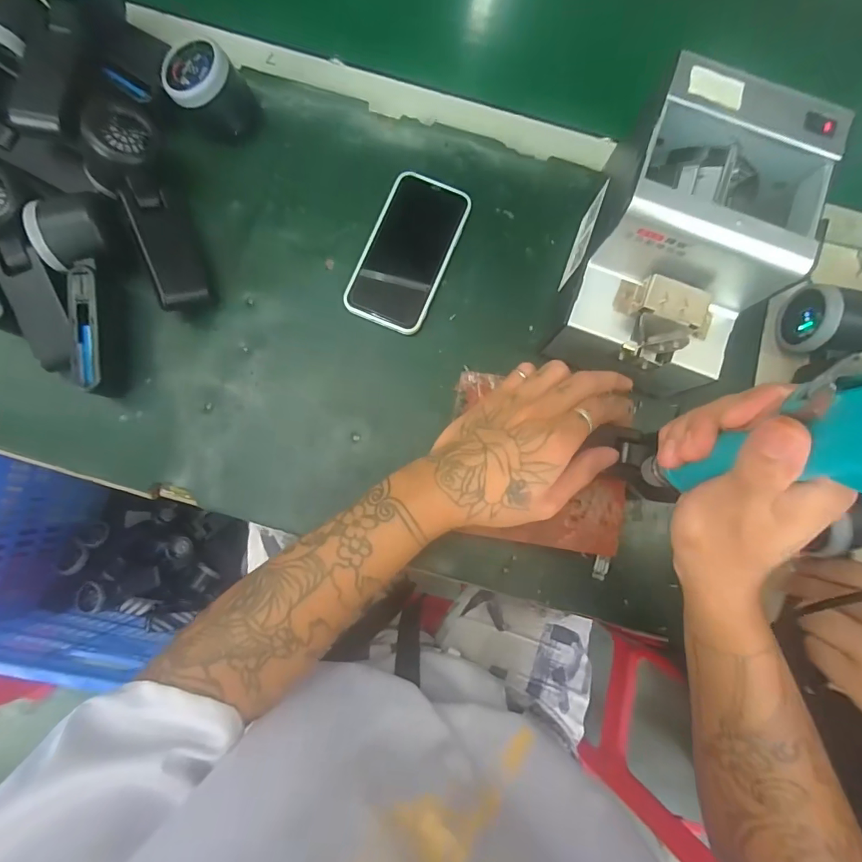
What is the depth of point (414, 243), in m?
0.413
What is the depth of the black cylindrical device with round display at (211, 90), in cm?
40.3
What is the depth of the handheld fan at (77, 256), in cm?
37.5
